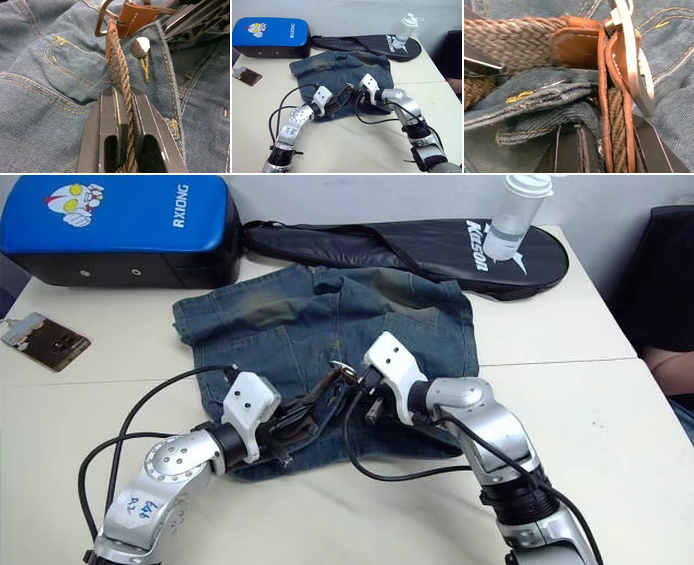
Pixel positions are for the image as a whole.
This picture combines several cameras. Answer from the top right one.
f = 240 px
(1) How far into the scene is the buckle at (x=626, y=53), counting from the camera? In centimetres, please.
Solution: 7.2 centimetres
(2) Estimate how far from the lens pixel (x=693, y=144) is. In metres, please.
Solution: 0.110 metres
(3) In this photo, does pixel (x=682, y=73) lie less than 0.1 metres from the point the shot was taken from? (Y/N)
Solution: N
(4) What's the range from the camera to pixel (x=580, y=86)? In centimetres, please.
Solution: 8.3 centimetres
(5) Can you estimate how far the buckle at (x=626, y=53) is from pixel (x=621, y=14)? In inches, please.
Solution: 0.5 inches
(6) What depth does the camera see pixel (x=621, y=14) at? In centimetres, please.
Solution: 7.5 centimetres
